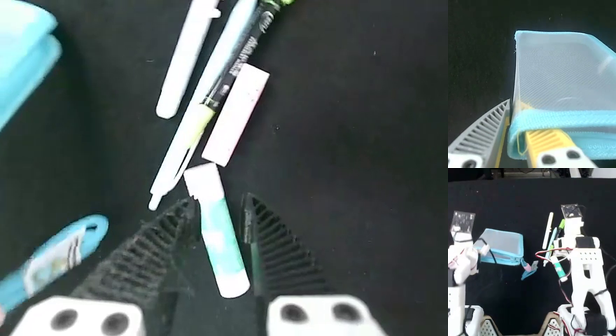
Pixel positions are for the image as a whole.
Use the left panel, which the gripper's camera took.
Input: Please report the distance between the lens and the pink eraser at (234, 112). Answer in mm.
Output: 188 mm
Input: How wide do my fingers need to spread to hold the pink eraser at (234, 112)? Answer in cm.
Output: 1.7 cm
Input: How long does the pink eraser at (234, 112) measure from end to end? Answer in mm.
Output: 61 mm
